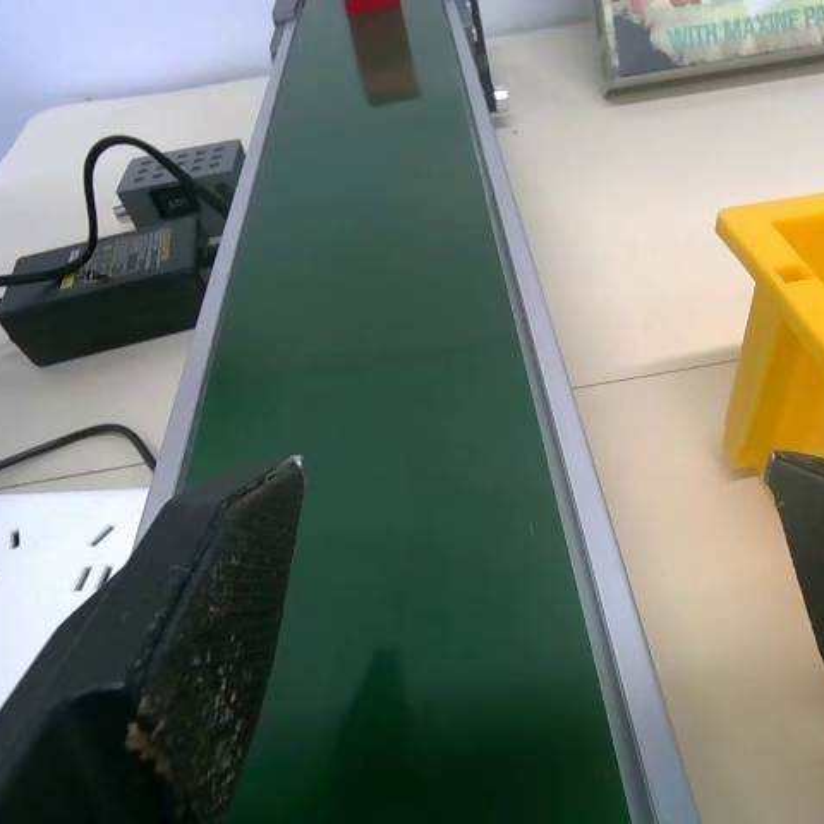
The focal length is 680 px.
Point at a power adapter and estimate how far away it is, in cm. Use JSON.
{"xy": [136, 292], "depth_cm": 29.5}
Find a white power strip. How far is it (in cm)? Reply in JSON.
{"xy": [19, 558], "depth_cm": 19.7}
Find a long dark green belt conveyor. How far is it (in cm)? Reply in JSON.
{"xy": [466, 673], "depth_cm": 11.9}
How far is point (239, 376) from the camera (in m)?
0.18
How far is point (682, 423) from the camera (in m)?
0.23
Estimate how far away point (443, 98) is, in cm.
28.4
